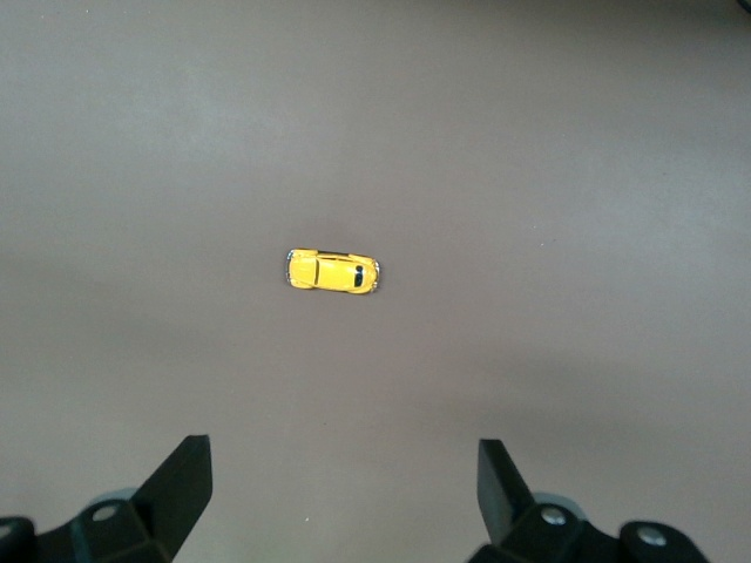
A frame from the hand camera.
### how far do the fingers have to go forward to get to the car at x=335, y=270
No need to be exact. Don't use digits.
fifteen inches

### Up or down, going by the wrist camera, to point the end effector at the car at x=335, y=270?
up

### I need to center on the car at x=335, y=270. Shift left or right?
left

